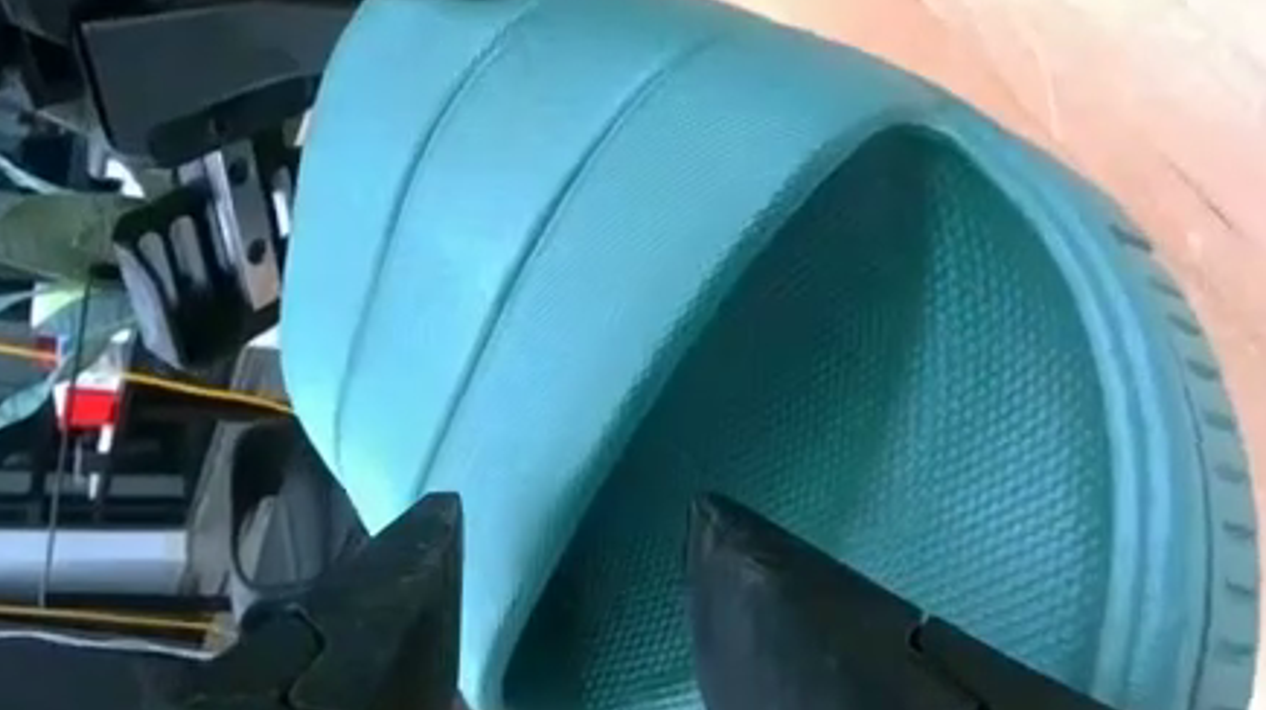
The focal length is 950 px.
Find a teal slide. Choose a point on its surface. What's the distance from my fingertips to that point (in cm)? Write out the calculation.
Where the fingertips would meet: at (581, 537), depth ≈ 11.0 cm
Teal slide: at (691, 269), depth ≈ 9.5 cm
Ahead = object depth − fingertip depth = 9.5 − 11.0 = -1.5 cm
Right of the fingertips ≈ 1.0 cm
Down from the fingertips ≈ -2.9 cm
Distance = √(ahead² + right² + down²) = √((-1.5)² + 1.0² + (-2.9)²) = 3.4 cm
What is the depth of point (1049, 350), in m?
0.101
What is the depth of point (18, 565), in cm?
422.0
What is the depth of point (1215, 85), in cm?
18.4
